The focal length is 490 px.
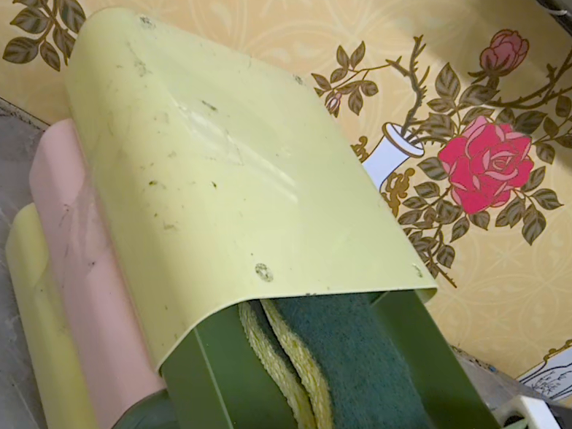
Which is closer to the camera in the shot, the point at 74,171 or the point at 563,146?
the point at 74,171

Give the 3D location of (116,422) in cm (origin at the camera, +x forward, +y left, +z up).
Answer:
(24.3, 9.1, -10.4)

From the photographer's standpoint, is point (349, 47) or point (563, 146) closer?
point (349, 47)

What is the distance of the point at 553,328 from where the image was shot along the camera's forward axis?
0.82m

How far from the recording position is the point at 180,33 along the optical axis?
317 millimetres

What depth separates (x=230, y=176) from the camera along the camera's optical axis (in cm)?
24.7

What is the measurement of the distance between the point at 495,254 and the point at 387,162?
226 mm

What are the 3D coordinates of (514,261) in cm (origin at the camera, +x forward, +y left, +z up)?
(73.4, -32.4, -6.9)

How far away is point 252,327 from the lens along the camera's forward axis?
271 millimetres

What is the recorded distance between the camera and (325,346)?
0.28m

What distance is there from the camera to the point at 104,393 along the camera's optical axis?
9.82 inches

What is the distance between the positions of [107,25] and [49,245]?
13.5cm

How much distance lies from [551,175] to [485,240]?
4.28 inches

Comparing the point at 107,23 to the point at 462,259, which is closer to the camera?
the point at 107,23

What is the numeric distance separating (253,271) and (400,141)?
44.3cm

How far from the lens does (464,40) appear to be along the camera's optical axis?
0.56m

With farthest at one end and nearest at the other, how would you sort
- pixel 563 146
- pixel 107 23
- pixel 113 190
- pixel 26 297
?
pixel 563 146, pixel 26 297, pixel 107 23, pixel 113 190

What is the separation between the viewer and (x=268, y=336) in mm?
271

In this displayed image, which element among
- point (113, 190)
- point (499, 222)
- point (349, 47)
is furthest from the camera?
point (499, 222)

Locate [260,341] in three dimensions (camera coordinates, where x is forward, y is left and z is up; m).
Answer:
(0.268, 0.015, -0.068)

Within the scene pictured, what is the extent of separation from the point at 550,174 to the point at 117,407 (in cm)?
60.4

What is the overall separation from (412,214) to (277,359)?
1.482ft

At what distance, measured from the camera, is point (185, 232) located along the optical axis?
215 mm
